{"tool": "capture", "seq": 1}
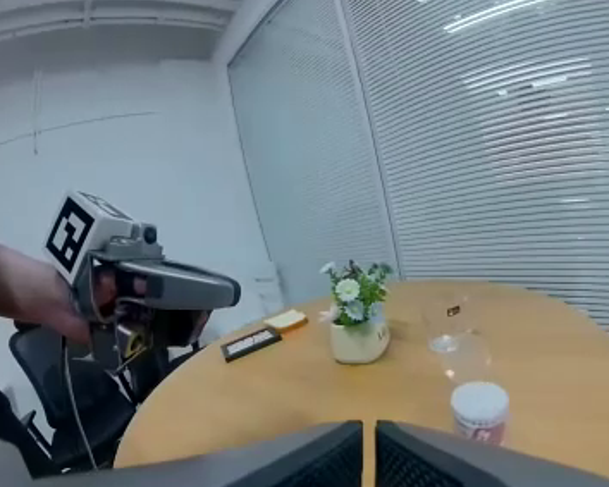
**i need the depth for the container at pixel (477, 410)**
16.1 cm.

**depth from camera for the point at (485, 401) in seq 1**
16.5 cm.

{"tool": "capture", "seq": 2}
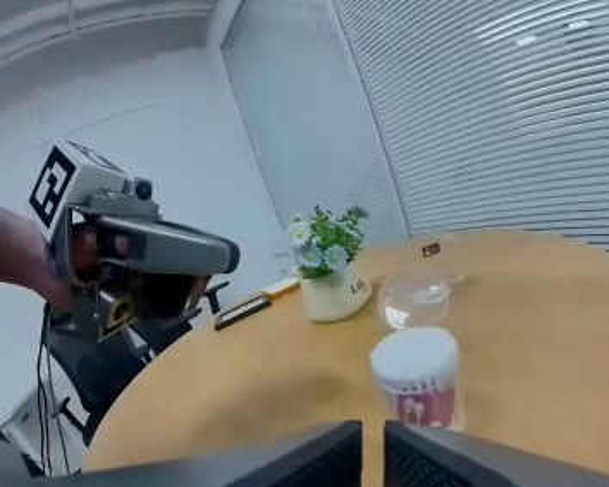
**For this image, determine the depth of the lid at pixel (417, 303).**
35.6 cm.

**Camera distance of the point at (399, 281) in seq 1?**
103.5 cm.

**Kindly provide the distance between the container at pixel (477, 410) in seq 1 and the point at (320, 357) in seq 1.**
38.4 cm.

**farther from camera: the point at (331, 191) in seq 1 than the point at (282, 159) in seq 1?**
No.

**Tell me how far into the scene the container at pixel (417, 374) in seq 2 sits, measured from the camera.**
12.1 cm.

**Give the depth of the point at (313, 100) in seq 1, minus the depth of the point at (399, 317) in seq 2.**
95.3 cm.

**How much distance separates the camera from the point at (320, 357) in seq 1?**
51.4 cm.

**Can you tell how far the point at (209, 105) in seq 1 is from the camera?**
196.6 cm.

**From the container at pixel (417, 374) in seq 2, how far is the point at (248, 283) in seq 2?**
191.6 cm.

